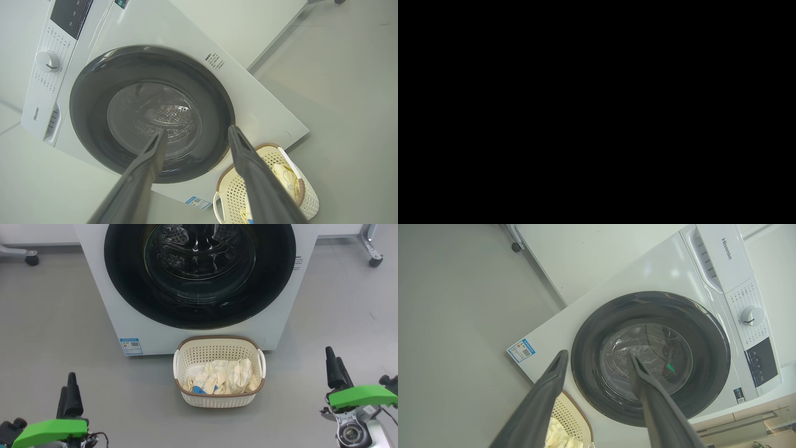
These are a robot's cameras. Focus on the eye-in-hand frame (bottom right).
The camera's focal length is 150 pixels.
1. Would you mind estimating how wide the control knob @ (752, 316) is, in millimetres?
Looks like 59 mm.
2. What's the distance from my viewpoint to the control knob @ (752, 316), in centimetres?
It's roughly 38.4 cm from the lens.
